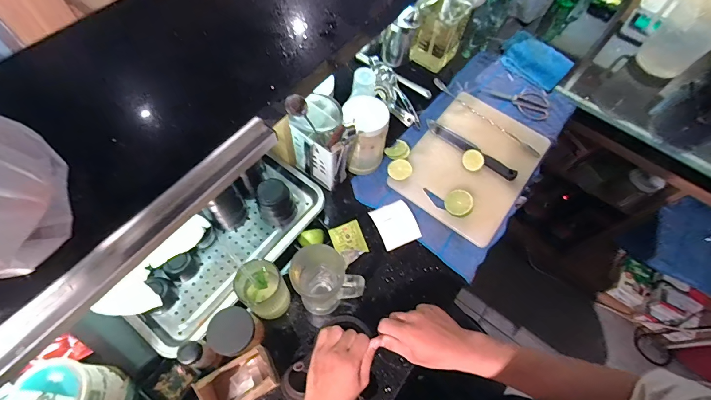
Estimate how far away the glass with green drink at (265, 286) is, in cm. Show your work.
Opposite edges: (247, 262), (277, 318)
True size across the line of sight ≈ 10.6 cm
Apparent size = sqrt((277 - 247)^2 + (318 - 262)^2) = 64 px
Focal length ≈ 340 px
Distance from the camera = focal length * true size / apparent size = 340 * 10.6 / 64 = 56.3 cm
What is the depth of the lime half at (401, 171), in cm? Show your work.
Opposite edges: (387, 169), (412, 169)
True size across the line of sight ≈ 5.6 cm
Apparent size = 412 - 387 = 25 px
Distance from the camera = focal length * true size / apparent size = 340 * 5.6 / 25 = 76.2 cm
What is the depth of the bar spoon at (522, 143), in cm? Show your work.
Opposite edges: (433, 80), (539, 156)
True size across the line of sight ≈ 32.5 cm
Apparent size = sqrt((539 - 433)^2 + (156 - 80)^2) = 130 px
Distance from the camera = focal length * true size / apparent size = 340 * 32.5 / 130 = 85.0 cm
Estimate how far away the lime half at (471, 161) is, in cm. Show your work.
Opposite edges: (461, 160), (484, 160)
True size across the line of sight ≈ 5.3 cm
Apparent size = 484 - 461 = 23 px
Distance from the camera = focal length * true size / apparent size = 340 * 5.3 / 23 = 78.3 cm
